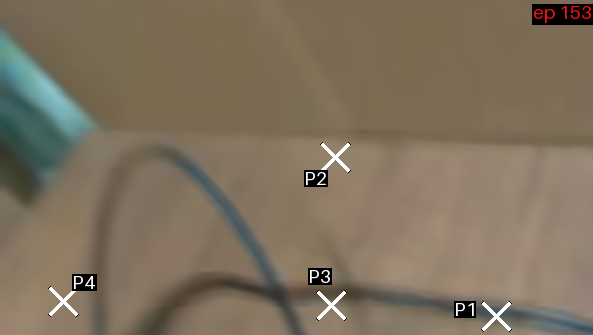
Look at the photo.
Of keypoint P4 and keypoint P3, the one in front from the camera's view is keypoint P3.
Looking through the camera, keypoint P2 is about 14.5 in away.
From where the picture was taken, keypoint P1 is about 10.8 in away.
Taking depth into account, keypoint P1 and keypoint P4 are 9.7 in apart.
